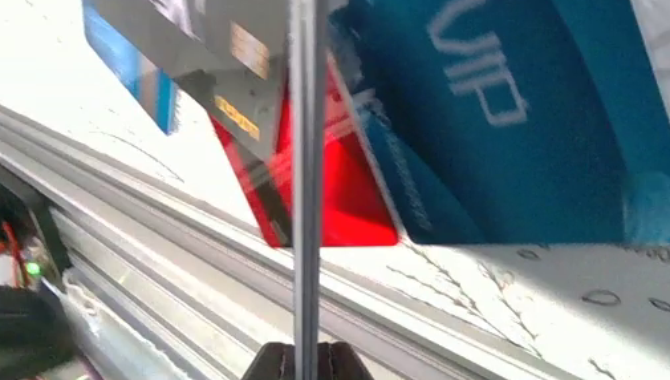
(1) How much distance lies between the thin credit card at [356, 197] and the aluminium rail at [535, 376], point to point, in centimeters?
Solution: roughly 5.0 cm
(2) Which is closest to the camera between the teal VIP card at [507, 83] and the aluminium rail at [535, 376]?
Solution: the teal VIP card
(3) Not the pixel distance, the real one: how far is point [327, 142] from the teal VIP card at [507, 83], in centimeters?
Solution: roughly 4.6 cm
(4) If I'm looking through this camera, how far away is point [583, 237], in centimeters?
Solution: roughly 9.0 cm
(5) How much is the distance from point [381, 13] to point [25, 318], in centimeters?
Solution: roughly 7.3 cm
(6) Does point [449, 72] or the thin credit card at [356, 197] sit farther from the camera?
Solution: the thin credit card at [356, 197]
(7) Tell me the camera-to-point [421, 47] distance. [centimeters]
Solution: roughly 9.5 cm
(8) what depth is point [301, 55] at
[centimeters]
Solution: roughly 11.2 cm
